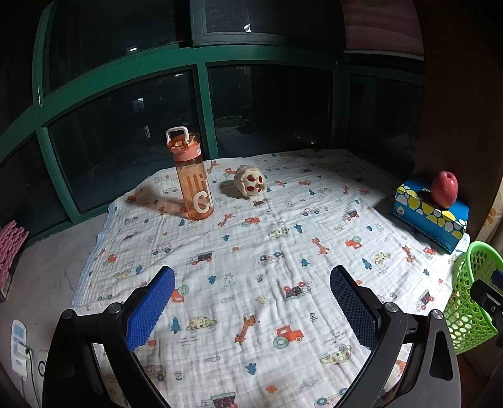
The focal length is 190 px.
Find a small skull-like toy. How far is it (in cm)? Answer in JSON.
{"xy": [248, 179], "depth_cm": 51.2}
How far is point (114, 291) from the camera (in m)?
0.307
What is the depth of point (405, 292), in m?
0.247
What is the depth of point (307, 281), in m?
0.315
